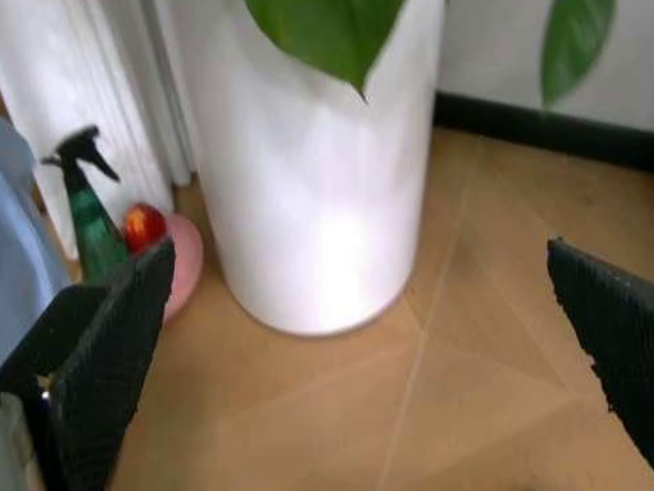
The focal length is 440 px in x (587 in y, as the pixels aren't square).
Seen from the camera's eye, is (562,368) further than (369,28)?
Yes

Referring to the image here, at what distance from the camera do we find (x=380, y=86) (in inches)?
18.11

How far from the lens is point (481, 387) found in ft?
1.971

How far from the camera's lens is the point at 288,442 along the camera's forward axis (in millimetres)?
573

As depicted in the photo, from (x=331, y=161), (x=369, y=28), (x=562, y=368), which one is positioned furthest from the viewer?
(x=562, y=368)

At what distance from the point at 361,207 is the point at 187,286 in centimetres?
33.8

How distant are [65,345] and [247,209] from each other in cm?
49.0

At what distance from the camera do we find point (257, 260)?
606 mm

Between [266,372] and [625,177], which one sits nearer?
[266,372]

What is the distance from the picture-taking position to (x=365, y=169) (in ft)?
1.689

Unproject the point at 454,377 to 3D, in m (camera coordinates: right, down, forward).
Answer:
(0.177, 0.138, 0.612)

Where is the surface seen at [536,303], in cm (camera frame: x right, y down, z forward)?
(31.9, 6.7, 67.4)

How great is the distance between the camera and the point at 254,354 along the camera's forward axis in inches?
25.72

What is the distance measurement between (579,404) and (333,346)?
1.091ft

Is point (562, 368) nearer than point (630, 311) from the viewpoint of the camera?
No

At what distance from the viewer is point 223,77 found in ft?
1.521

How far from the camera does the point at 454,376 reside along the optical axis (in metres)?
0.612

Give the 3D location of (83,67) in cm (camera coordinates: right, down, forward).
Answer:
(-37.6, -20.6, 65.8)

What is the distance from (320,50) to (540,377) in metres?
0.475

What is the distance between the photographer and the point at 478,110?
91.8cm

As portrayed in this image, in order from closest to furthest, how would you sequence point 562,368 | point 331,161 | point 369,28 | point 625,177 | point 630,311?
1. point 630,311
2. point 369,28
3. point 331,161
4. point 562,368
5. point 625,177

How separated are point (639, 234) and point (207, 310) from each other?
28.72 inches

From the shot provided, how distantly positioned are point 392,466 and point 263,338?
23.9cm
